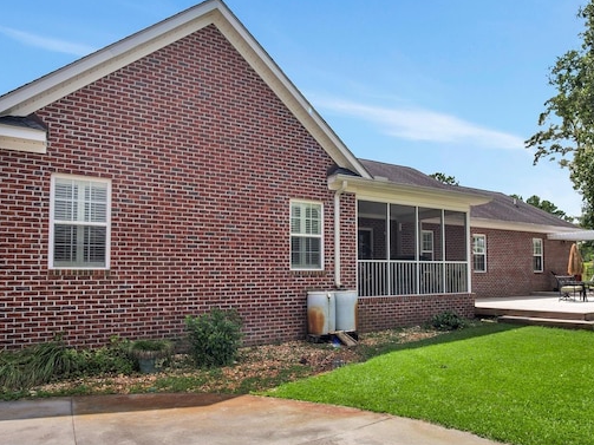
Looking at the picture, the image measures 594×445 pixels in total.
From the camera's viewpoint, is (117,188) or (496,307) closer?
(117,188)

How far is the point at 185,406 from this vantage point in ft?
20.4

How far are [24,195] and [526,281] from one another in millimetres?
19435

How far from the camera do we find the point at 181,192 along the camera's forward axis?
31.3 feet

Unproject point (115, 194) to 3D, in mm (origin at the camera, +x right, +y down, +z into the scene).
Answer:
(-3177, -500, 8895)

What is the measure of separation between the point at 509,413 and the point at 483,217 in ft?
50.2

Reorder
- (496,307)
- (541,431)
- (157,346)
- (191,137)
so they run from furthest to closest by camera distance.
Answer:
(496,307)
(191,137)
(157,346)
(541,431)

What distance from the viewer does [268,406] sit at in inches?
242

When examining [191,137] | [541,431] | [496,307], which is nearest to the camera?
[541,431]

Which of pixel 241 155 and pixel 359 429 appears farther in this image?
pixel 241 155

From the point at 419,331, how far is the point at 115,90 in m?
8.55

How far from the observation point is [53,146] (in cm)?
846

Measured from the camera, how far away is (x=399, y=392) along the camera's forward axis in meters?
6.34

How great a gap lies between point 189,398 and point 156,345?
1832 millimetres

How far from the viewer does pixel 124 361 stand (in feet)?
26.1

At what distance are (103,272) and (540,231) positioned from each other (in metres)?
19.5

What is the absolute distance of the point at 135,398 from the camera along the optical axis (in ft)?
21.7

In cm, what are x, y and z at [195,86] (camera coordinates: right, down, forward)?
(-200, -269, 994)

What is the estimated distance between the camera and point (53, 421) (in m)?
5.57

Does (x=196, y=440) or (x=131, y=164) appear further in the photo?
(x=131, y=164)

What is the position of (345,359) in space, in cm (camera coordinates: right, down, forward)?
(87, 245, 885)

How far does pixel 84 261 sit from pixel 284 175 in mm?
4345

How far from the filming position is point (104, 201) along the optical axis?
885 centimetres
